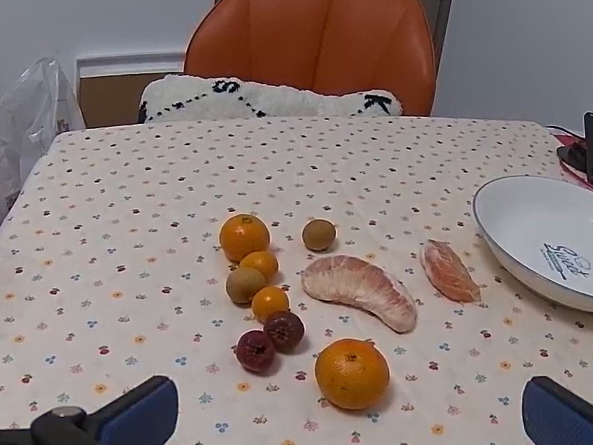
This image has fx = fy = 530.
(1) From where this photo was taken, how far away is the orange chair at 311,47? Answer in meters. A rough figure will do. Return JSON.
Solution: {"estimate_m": 0.96}
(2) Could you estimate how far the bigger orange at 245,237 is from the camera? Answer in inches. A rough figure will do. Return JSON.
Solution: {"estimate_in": 15}
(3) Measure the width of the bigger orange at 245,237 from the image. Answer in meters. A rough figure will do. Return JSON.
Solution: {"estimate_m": 0.04}
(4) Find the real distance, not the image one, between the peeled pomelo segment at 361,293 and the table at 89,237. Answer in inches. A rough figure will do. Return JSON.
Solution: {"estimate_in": 9}
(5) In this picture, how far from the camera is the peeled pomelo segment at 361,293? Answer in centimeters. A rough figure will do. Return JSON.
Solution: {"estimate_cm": 38}
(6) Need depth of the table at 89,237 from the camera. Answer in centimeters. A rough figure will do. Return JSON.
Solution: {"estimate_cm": 41}
